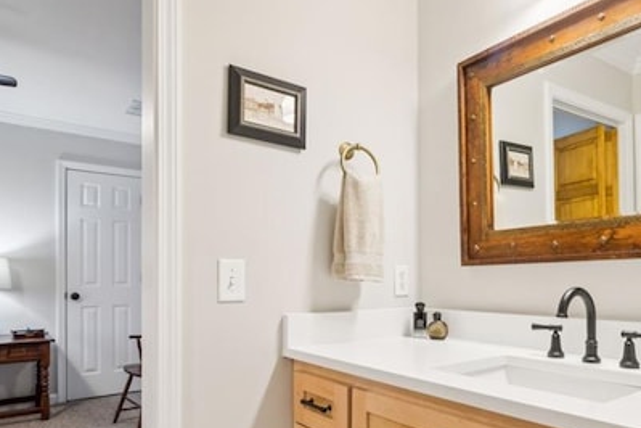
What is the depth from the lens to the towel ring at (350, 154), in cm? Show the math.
Edge pixels: (338, 155), (378, 160)
Real size across the view ≈ 14.1 cm
Apparent size = sqrt((378 - 338)^2 + (160 - 155)^2) = 40 px
Focal length ≈ 470 px
Distance = focal length * real size / apparent size = 470 * 14.1 / 40 = 165.7 cm
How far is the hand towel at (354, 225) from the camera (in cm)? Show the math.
Edge pixels: (360, 175), (356, 280)
Real size across the view ≈ 34.9 cm
Apparent size = sqrt((360 - 356)^2 + (280 - 175)^2) = 105 px
Distance = focal length * real size / apparent size = 470 * 34.9 / 105 = 156.2 cm
